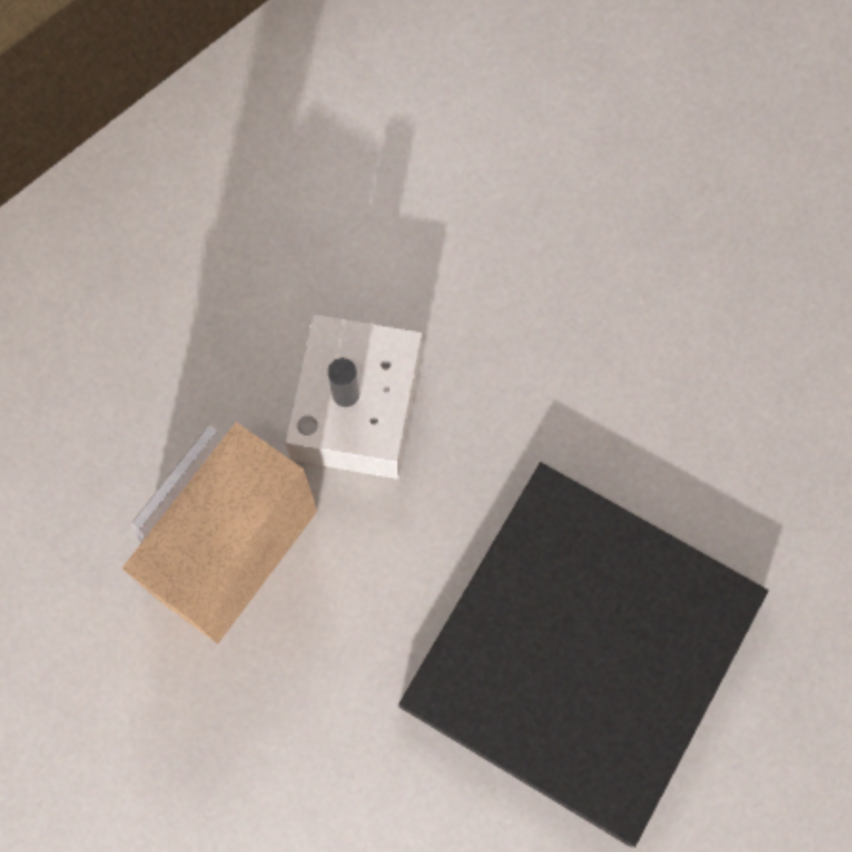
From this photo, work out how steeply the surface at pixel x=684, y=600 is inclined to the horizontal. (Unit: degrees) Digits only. 0
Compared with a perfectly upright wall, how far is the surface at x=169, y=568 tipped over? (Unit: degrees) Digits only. 90
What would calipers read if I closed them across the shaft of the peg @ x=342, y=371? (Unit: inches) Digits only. 0.8
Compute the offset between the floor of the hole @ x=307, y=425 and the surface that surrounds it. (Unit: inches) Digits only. 0.6
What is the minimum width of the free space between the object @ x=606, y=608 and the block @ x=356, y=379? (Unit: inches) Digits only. 3.5
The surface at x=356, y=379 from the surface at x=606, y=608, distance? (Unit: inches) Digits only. 9.7
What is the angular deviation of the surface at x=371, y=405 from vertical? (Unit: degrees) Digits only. 90
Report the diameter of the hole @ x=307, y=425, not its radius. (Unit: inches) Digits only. 0.6
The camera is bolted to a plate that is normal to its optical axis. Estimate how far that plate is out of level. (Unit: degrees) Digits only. 16
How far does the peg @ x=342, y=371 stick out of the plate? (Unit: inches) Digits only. 2.1
